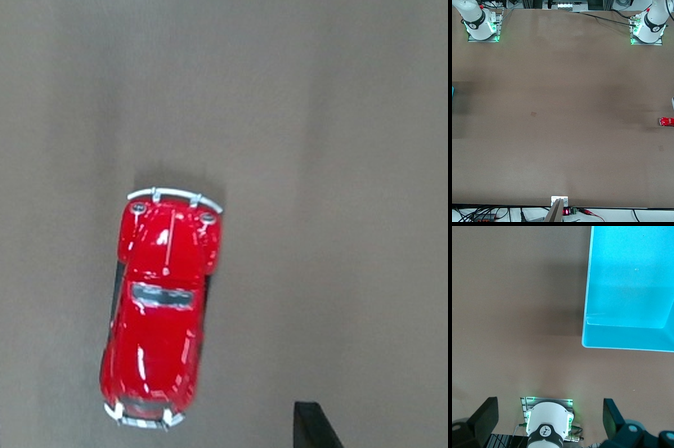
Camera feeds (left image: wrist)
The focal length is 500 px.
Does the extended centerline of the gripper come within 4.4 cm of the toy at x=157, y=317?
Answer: yes
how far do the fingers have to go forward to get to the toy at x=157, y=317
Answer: roughly 5.3 cm
